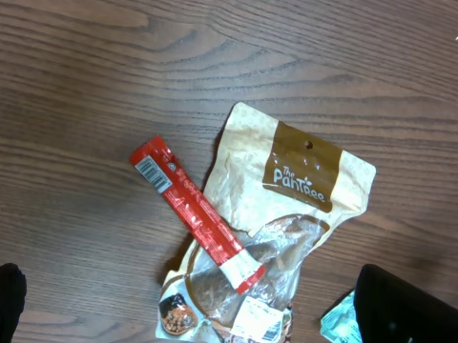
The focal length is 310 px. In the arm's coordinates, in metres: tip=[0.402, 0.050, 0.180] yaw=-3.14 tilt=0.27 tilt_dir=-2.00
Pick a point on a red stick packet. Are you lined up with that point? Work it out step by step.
Red stick packet: pixel (153, 160)
Where the gripper would land: (160, 168)
Gap right in the image ≈ -0.007 m
Gap up in the image ≈ 0.006 m
Image right, in the arm's axes = (cos(yaw), sin(yaw)) = (cos(-3.14), sin(-3.14)) = (-1.000, -0.002)
Image up, in the arm's axes = (-sin(yaw), cos(yaw)) = (0.002, -1.000)
Move = gap right * image right + gap up * image up = -0.007 * (-1.000, -0.002) + 0.006 * (0.002, -1.000) = (0.007, -0.006) m
Target = tip + move = (0.402, 0.050) + (0.007, -0.006) = (0.409, 0.044) m
Length of the move = sqrt(0.007^2 + (-0.006)^2) = 0.009 m
Lined up (within 0.02 m)? 0.009 < 0.02, so yes
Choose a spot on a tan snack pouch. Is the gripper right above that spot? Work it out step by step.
Tan snack pouch: pixel (284, 175)
Where the gripper would land: (160, 168)
Gap right in the image ≈ 0.106 m
Gap up in the image ≈ -0.005 m
Image right, in the arm's axes = (cos(yaw), sin(yaw)) = (cos(-3.14), sin(-3.14)) = (-1.000, -0.002)
Image up, in the arm's axes = (-sin(yaw), cos(yaw)) = (0.002, -1.000)
Move = gap right * image right + gap up * image up = 0.106 * (-1.000, -0.002) + (-0.005) * (0.002, -1.000) = (-0.106, 0.005) m
Target = tip + move = (0.402, 0.050) + (-0.106, 0.005) = (0.296, 0.055) m
Length of the move = sqrt((-0.106)^2 + 0.005^2) = 0.106 m
Lined up (within 0.02 m)? 0.106 >= 0.02, so no
